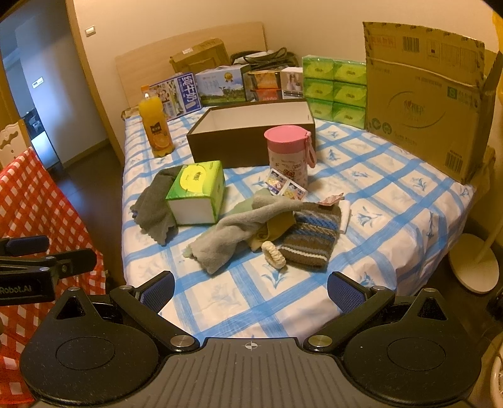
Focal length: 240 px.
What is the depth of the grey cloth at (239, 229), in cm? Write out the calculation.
Actual size ≈ 18.3 cm
Edges: (197, 260), (284, 197)
Size in the image = sqrt((284 - 197)^2 + (260 - 197)^2) = 107 px
Depth = focal length * actual size / size in the image = 240 * 18.3 / 107 = 41.0 cm
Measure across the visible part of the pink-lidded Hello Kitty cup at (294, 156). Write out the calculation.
Actual size ≈ 10.1 cm
Edges: (269, 161), (315, 153)
Size in the image = sqrt((315 - 269)^2 + (161 - 153)^2) = 47 px
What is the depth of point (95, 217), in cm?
151.1
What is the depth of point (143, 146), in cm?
91.3
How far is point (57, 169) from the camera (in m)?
2.418
